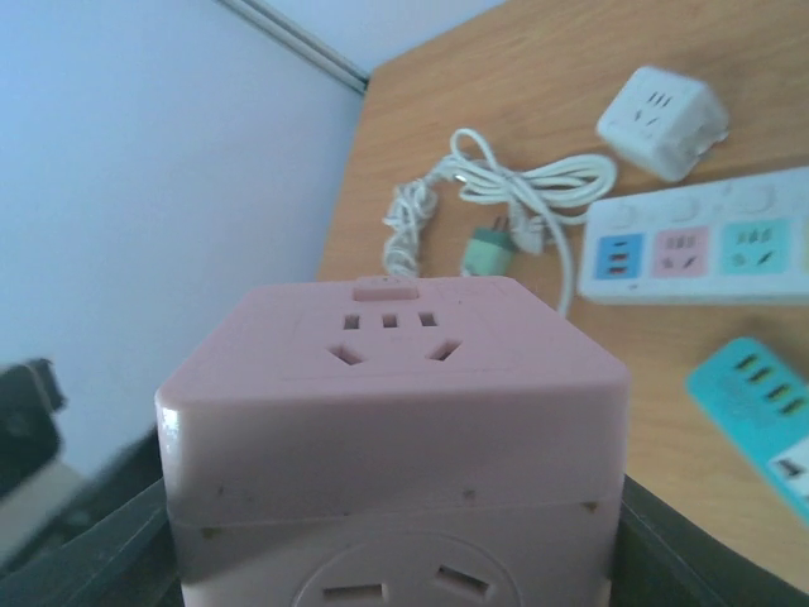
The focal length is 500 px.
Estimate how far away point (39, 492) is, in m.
0.187
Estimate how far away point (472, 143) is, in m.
0.560
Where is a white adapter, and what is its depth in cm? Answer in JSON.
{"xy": [666, 116], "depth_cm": 33.3}
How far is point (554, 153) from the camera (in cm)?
47.0
